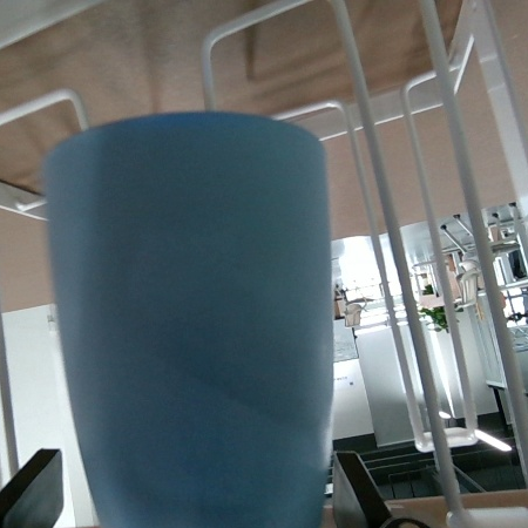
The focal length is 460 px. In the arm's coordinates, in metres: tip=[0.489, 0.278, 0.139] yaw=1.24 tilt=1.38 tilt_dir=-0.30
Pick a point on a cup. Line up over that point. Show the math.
Cup: pixel (194, 340)
Going straight down, the gripper lands at: (135, 98)
Error right in the picture ≈ 0.011 m
Error up in the picture ≈ 0.069 m (measured in the arm's xy plane; from this camera angle, the point appears below the landing spot)
Picture right, in the arm's axes = (cos(yaw), sin(yaw)) = (cos(1.24), sin(1.24)) = (0.325, 0.946)
Picture up, in the arm's axes = (-sin(yaw), cos(yaw)) = (-0.946, 0.325)
Move = error right × picture right + error up × picture up = 0.011 × (0.325, 0.946) + 0.069 × (-0.946, 0.325) = (-0.062, 0.033) m
Target = tip + move = (0.489, 0.278) + (-0.062, 0.033) = (0.427, 0.311) m
Length of the move = √((-0.062)² + 0.033²) = 0.070 m
Lined up already (within 0.02 m)? 0.070 ≥ 0.02, so no
